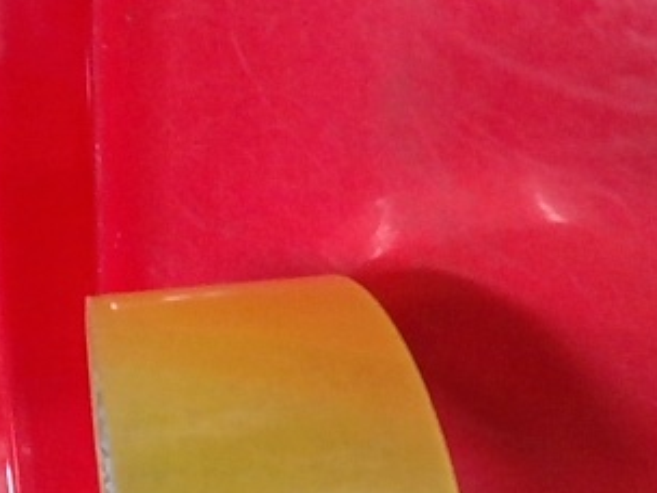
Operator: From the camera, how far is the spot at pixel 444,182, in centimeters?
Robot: Estimated at 17.3 centimeters.
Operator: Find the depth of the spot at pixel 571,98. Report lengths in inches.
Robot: The camera is 6.1 inches from the spot at pixel 571,98.
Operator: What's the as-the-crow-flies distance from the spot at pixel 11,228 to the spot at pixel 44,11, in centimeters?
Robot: roughly 5.7 centimeters
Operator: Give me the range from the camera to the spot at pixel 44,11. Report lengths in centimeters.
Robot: The spot at pixel 44,11 sits about 21.5 centimeters away.
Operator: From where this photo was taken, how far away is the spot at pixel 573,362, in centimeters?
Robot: Estimated at 16.4 centimeters.
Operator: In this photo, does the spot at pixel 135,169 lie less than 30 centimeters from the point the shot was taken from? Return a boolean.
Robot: True
